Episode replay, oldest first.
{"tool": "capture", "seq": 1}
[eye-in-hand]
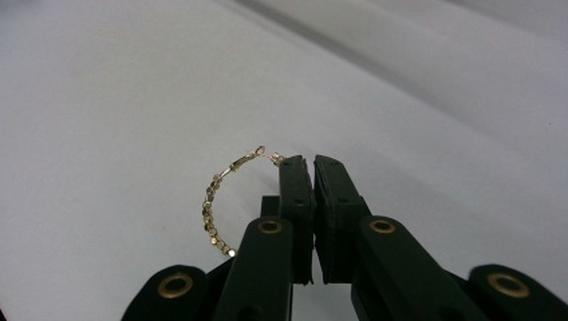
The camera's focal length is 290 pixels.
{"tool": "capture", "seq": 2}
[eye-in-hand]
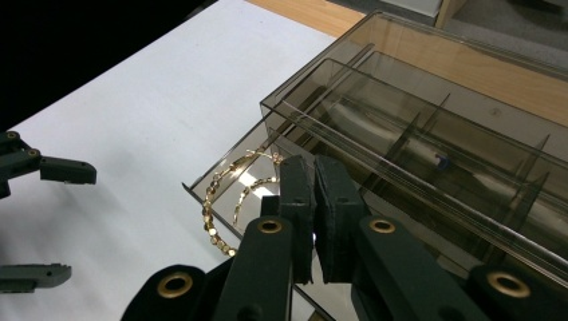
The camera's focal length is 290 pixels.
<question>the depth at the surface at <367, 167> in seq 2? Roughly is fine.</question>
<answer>0.15 m</answer>
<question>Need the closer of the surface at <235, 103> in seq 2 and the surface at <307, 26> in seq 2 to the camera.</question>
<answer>The surface at <235, 103> in seq 2</answer>
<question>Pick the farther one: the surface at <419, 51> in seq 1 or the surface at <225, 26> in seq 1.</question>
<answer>The surface at <225, 26> in seq 1</answer>
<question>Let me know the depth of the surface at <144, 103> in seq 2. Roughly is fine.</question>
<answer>0.35 m</answer>
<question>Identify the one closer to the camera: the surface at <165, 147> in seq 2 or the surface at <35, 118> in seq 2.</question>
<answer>The surface at <165, 147> in seq 2</answer>
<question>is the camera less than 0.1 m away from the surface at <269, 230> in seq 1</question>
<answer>Yes</answer>
